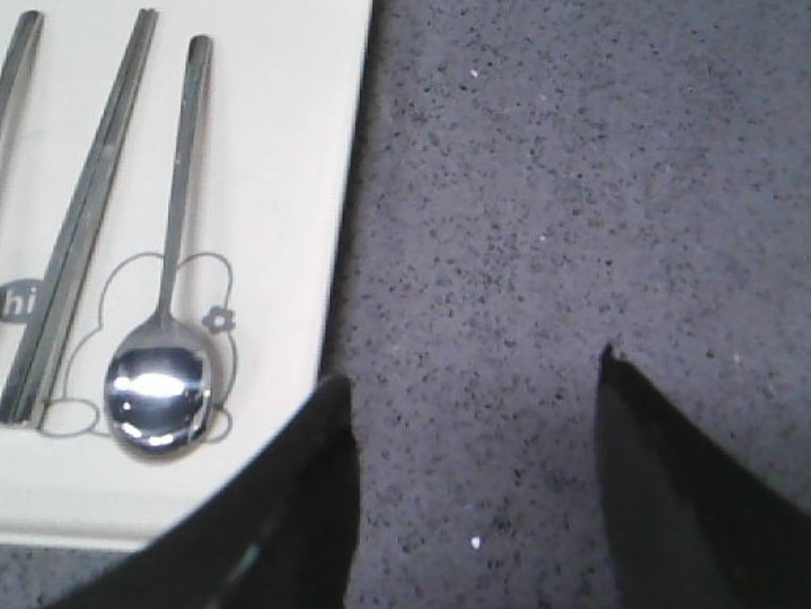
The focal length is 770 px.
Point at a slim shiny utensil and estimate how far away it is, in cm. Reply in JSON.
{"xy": [38, 356], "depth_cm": 27.2}
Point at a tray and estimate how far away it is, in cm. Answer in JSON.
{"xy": [283, 2], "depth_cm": 35.3}
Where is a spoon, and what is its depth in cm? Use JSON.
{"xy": [157, 387], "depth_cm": 26.2}
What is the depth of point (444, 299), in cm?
28.4
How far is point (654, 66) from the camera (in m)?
0.334
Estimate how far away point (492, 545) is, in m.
0.245
